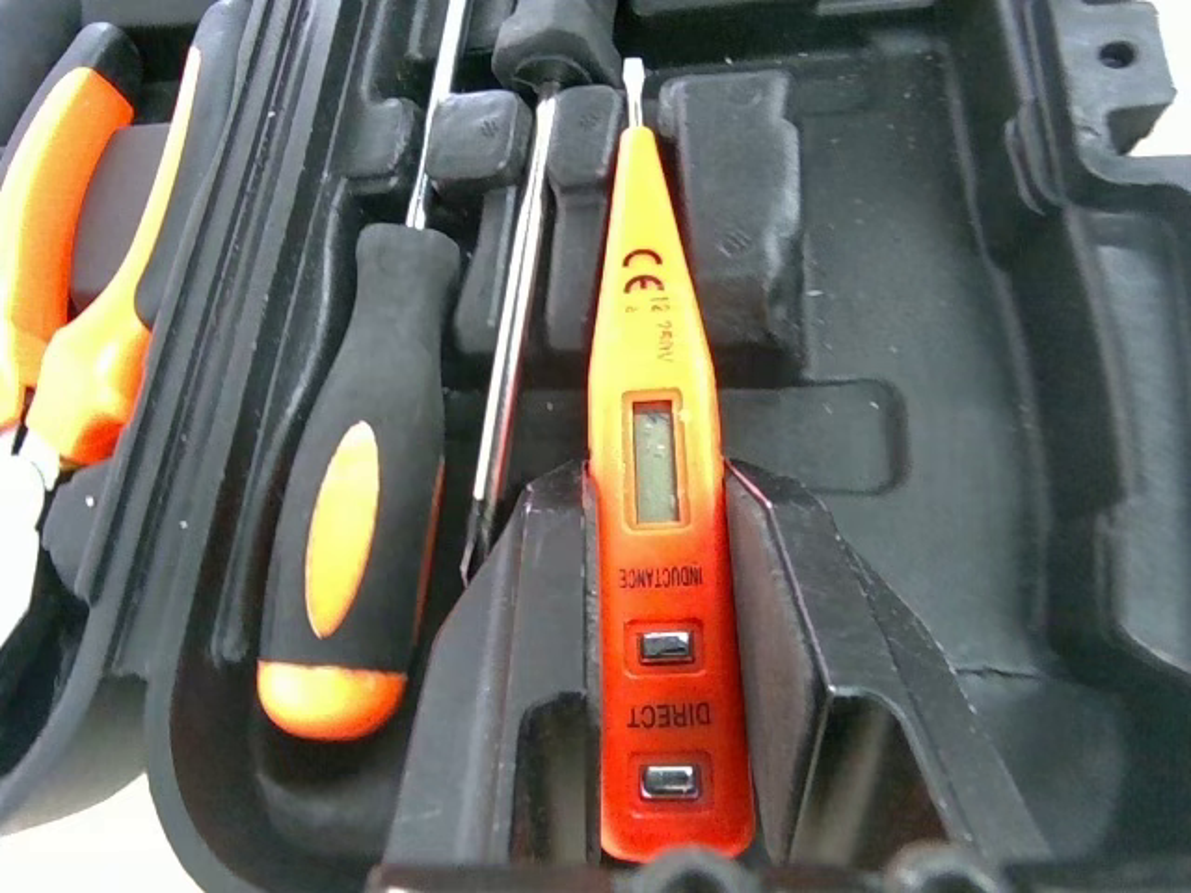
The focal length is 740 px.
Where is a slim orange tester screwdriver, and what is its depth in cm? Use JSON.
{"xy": [669, 560], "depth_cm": 8.7}
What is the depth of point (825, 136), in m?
0.136
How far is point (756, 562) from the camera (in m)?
0.077
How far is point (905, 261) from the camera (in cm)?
12.5
